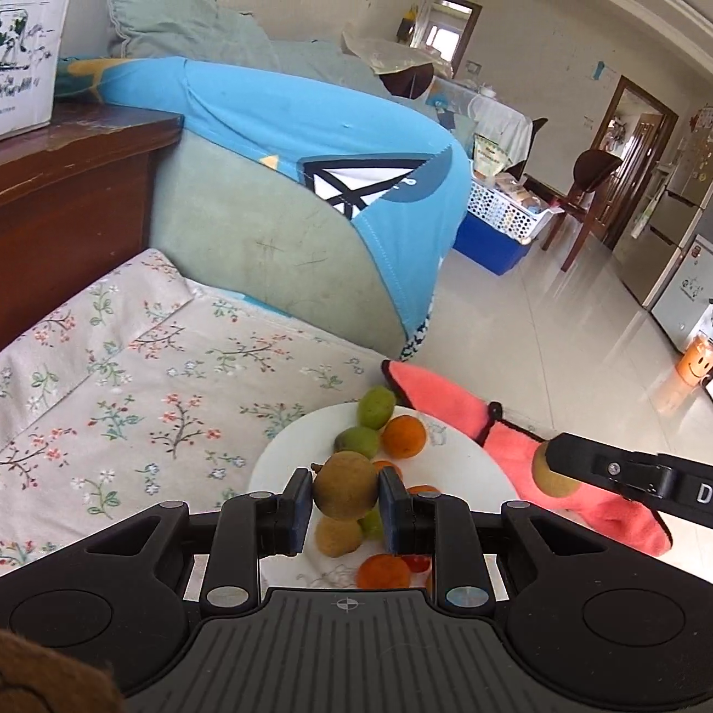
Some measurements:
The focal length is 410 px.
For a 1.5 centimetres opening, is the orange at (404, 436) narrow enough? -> no
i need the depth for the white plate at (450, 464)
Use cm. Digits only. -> 31.6
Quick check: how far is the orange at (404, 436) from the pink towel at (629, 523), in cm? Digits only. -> 23.5
